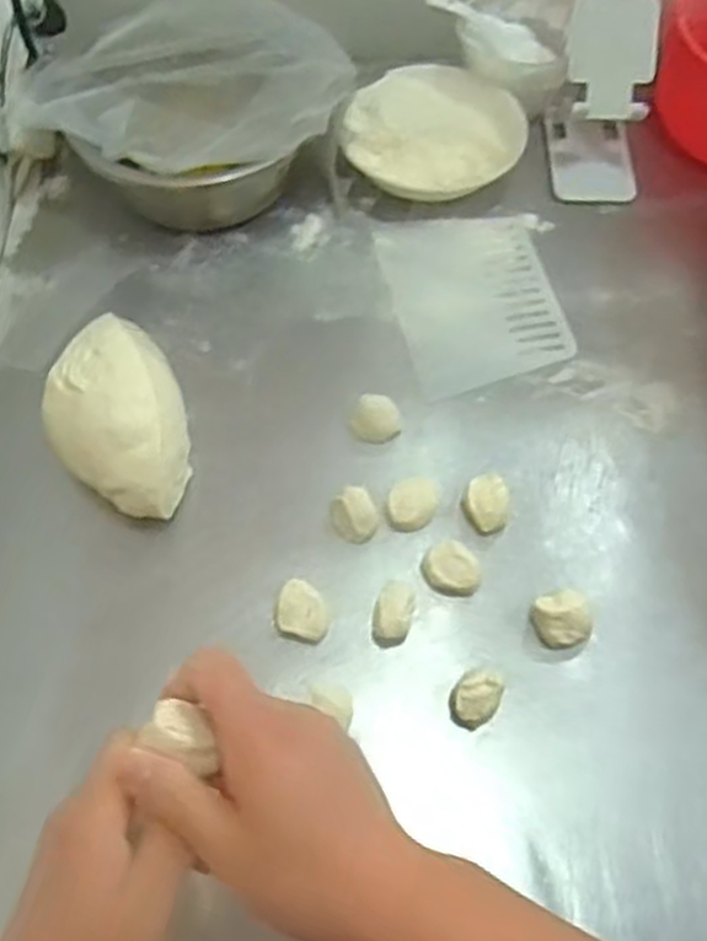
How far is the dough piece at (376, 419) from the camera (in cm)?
61.8
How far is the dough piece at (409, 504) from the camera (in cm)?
58.1
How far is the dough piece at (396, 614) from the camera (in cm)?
54.4
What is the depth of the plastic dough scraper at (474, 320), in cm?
67.9
